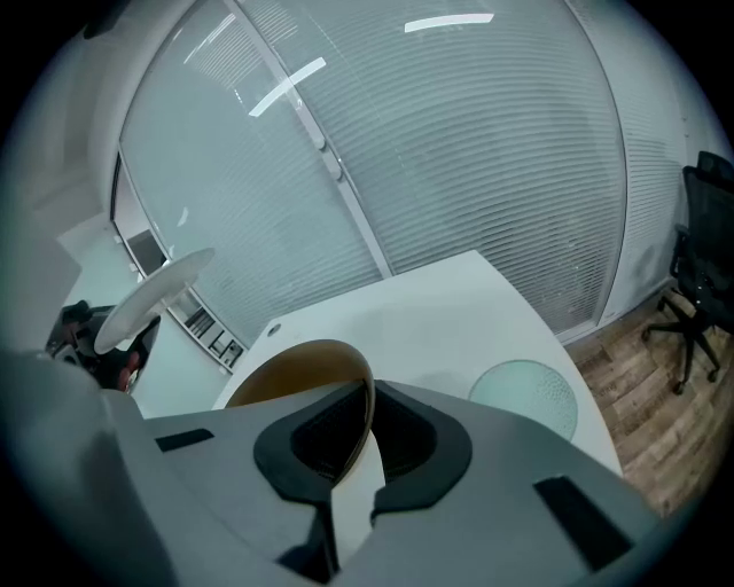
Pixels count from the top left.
How much larger is the depth of the spot at <389, 273> than that of the table located at <424, 321> (centimeters)?
25.4 centimetres

How much larger is the depth of the spot at <228, 297> than that of the spot at <422, 267> (centimeters)?
31.1 centimetres

How much larger is the depth of the spot at <466, 175> than that of the spot at <395, 367> (centimeters)?
13.1 centimetres

Can you tell if the spot at <290, 344> is more than 93 centimetres away from the camera? Return a boolean.
false

What's the depth to the spot at <385, 201> (centimeters)?
47.2 centimetres

Please compute the straight-line distance between the spot at <385, 201> and the spot at <290, 344>. Give it in centimeters.
49.9 centimetres

How far is the spot at <422, 267> located from the table located at <424, 321> (centimeters)?
20.9 centimetres

